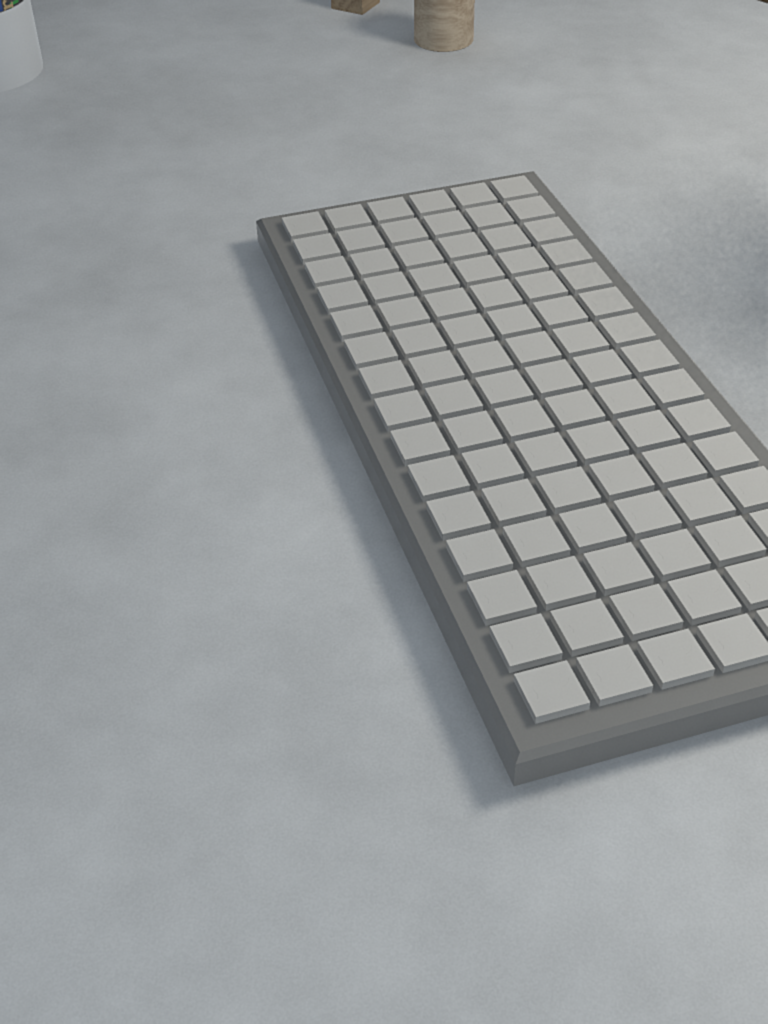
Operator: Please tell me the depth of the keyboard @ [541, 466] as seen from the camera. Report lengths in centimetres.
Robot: 42.7 centimeters.
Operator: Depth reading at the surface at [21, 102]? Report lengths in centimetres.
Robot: 67.5 centimeters.
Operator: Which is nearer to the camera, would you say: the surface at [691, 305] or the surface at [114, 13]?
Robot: The surface at [691, 305].
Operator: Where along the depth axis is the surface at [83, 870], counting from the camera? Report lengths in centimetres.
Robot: 33.8 centimeters.
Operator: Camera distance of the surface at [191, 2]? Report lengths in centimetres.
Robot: 77.1 centimeters.
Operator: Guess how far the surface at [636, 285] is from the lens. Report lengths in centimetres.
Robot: 53.7 centimeters.
